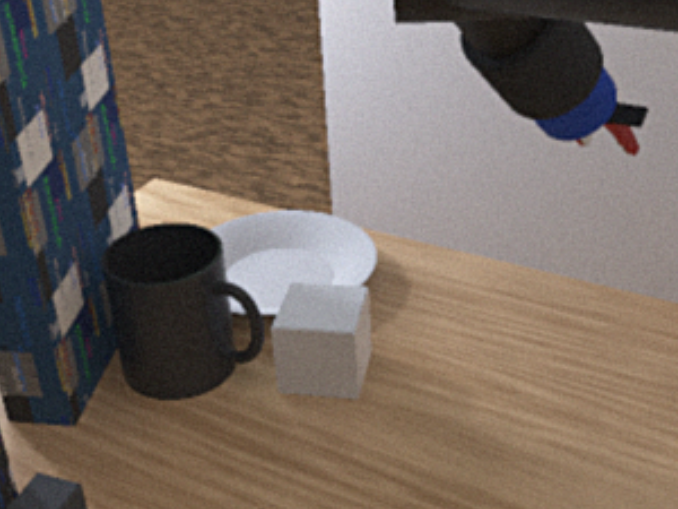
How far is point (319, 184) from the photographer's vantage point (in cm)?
278.4

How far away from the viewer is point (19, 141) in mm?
672

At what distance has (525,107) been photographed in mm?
748

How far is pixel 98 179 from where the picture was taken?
0.807m

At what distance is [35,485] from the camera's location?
0.676 metres

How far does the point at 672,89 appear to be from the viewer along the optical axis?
46.18 inches

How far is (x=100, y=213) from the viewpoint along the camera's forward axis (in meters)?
0.813

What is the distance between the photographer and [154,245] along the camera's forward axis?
82.6 cm
